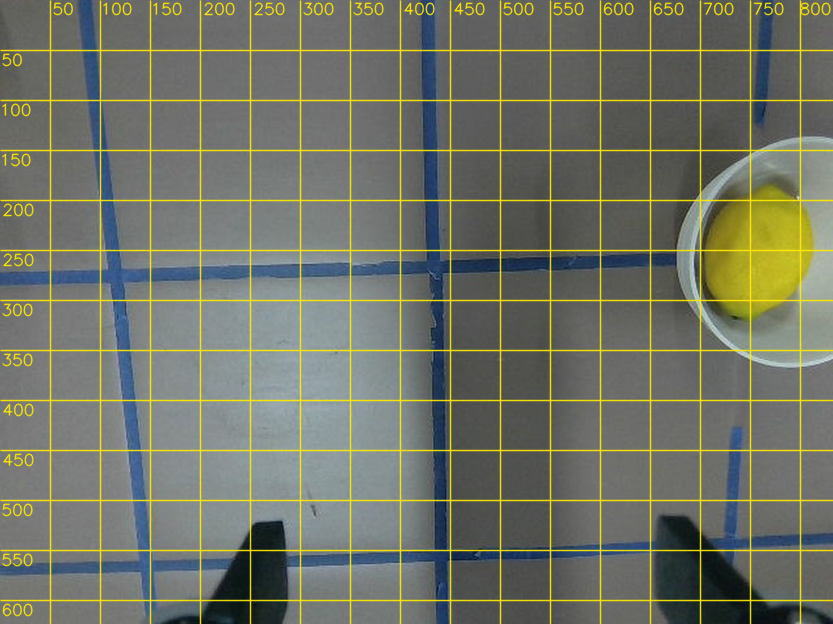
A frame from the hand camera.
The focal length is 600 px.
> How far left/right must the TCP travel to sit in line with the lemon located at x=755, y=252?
right by 0.212 meters
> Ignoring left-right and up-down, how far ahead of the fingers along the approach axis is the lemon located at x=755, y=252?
around 0.258 meters
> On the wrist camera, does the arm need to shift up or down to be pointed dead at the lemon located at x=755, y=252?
up
